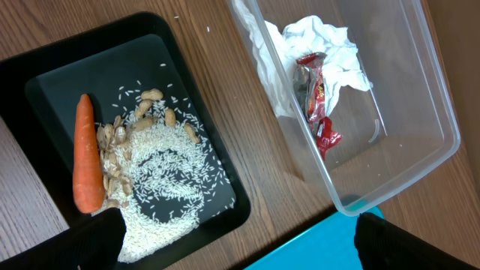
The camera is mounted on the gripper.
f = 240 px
**Question:** The black tray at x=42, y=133, left or right of the fingertips, and how much?
**Answer:** 22.7 centimetres to the left to line up with the black tray.

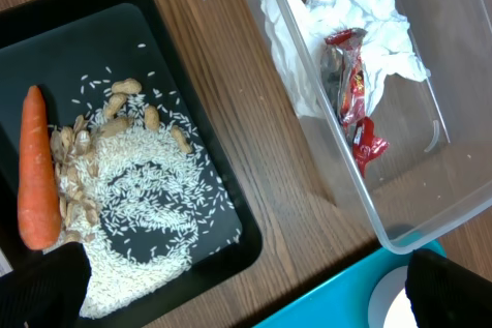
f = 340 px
**Question:** The carrot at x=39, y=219, left or right of the fingertips, and how much?
**Answer:** 16.9 centimetres to the left to line up with the carrot.

